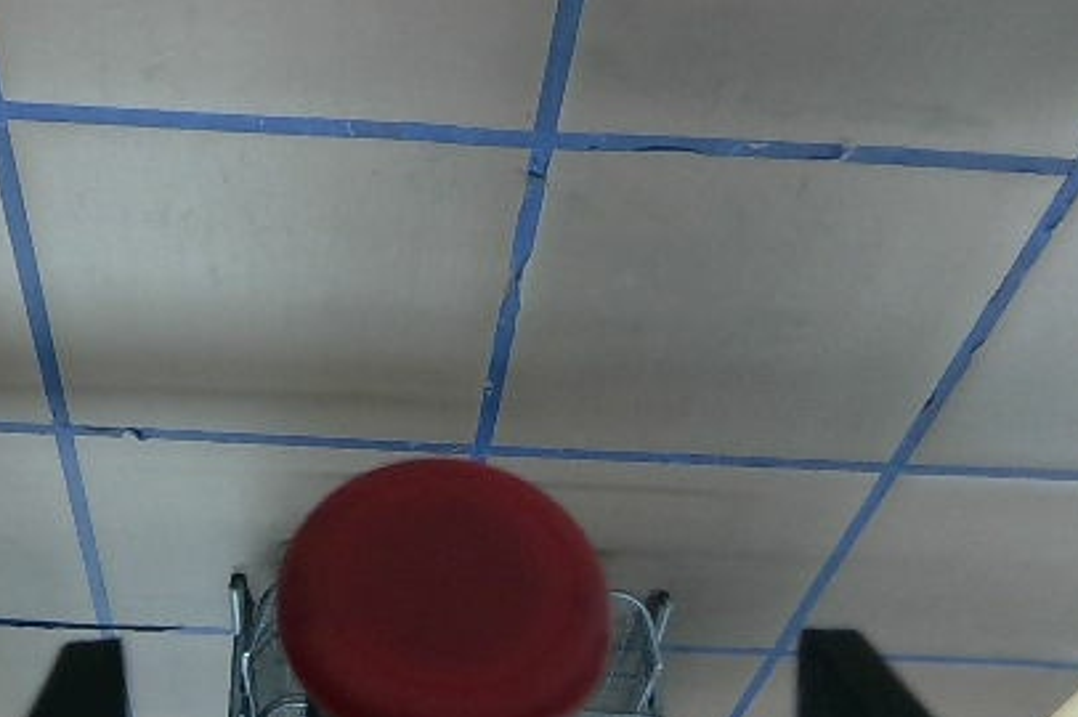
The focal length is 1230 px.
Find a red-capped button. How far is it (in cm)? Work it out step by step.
Location: (442, 585)
Opposite edges: (280, 610), (606, 610)
Apparent span = 606 - 280 = 326 px
Physical span ~ 3.9 cm
Depth = focal length * physical span / apparent span = 1230 * 3.9 / 326 = 14.7 cm
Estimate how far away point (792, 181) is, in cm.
55.1
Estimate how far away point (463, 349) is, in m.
0.641
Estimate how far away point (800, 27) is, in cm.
49.0
